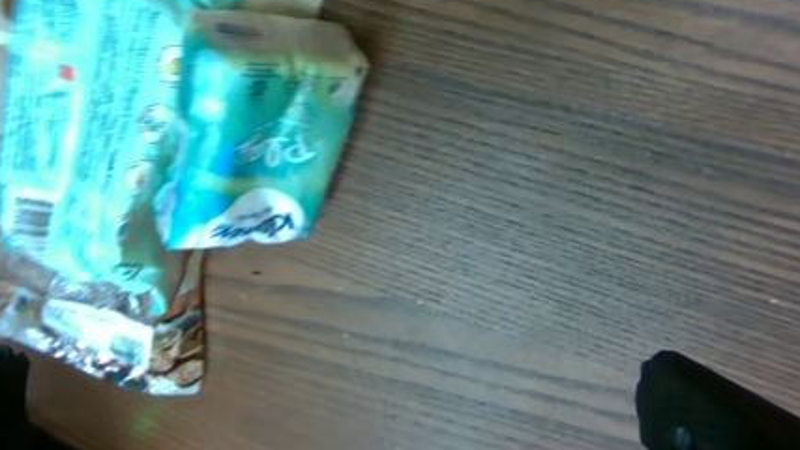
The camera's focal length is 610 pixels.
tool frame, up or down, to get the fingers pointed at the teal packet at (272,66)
up

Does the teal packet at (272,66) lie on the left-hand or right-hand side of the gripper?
left

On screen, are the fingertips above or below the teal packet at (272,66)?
below

